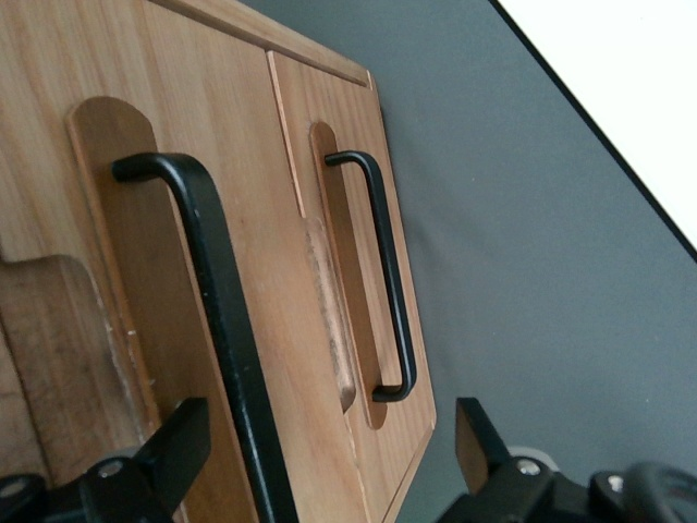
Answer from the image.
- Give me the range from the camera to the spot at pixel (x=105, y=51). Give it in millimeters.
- 148 mm
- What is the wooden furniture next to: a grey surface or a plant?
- Surface
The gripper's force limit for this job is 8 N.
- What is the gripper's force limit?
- The force limit is 8 N.
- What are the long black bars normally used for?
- Pulling
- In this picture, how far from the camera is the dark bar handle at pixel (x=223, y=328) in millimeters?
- 131 mm
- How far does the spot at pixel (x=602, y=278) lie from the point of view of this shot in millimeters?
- 347 mm
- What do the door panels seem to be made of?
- They seem to be made of wood.
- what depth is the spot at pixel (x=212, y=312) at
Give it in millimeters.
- 130 mm
